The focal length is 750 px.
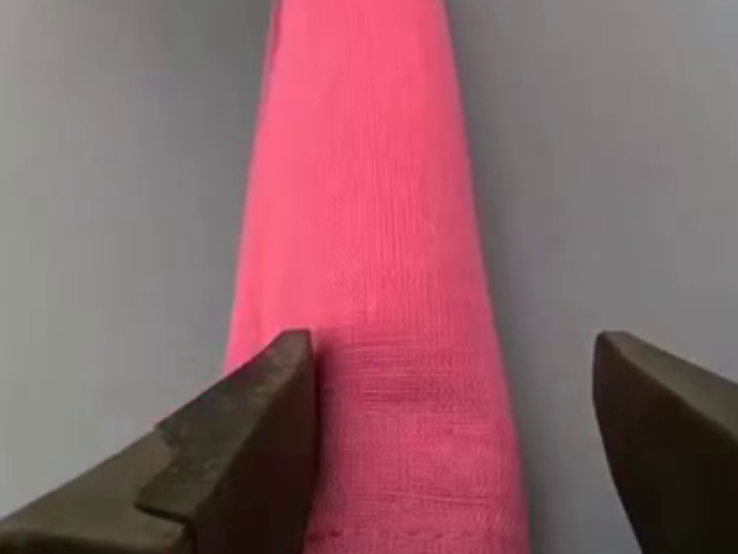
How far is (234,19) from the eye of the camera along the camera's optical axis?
206mm

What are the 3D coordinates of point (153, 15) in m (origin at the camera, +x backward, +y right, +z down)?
(-0.216, -0.063, -0.076)

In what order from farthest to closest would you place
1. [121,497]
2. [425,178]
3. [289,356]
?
[425,178]
[289,356]
[121,497]

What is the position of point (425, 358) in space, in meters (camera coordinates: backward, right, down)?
(-0.113, 0.009, 0.012)

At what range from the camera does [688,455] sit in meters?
0.08

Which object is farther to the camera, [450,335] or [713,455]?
[450,335]

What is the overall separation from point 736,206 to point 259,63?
0.395 feet

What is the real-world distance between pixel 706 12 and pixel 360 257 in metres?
0.10

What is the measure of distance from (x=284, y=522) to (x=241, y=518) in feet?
0.05

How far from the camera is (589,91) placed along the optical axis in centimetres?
15.9

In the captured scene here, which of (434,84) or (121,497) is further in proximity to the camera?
(434,84)

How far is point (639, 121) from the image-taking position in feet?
0.50

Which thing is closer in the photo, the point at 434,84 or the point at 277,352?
the point at 277,352

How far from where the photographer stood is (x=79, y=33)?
0.728ft

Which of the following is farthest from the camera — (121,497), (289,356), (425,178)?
(425,178)

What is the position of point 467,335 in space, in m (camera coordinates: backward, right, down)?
(-0.118, 0.016, 0.009)

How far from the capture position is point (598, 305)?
0.14 m

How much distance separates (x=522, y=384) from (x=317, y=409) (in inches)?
1.99

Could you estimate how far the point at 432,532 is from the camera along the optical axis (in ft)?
0.33

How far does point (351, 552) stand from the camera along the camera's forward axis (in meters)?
0.10

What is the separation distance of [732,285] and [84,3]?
0.660 ft

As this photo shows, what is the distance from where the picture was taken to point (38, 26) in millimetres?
230
